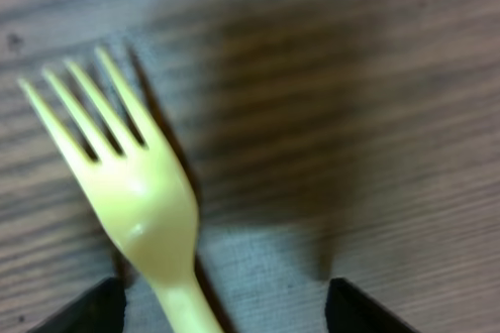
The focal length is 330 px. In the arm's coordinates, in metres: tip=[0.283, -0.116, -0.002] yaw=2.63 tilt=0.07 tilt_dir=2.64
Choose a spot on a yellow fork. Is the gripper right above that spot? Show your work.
Yellow fork: pixel (134, 184)
Where the gripper would land: (218, 280)
Error right in the picture ≈ -0.021 m
Error up in the picture ≈ 0.036 m
Picture right, in the arm's axes = (cos(yaw), sin(yaw)) = (cos(2.63), sin(2.63)) = (-0.872, 0.490)
Picture up, in the arm's axes = (-sin(yaw), cos(yaw)) = (-0.490, -0.872)
Move = error right × picture right + error up × picture up = -0.021 × (-0.872, 0.490) + 0.036 × (-0.490, -0.872) = (0.001, -0.042) m
Goal = tip + move = (0.283, -0.116) + (0.001, -0.042) = (0.284, -0.158) m
Length of the move = √(0.001² + (-0.042)²) = 0.042 m
Lined up (within 0.02 m)? 0.042 ≥ 0.02, so no
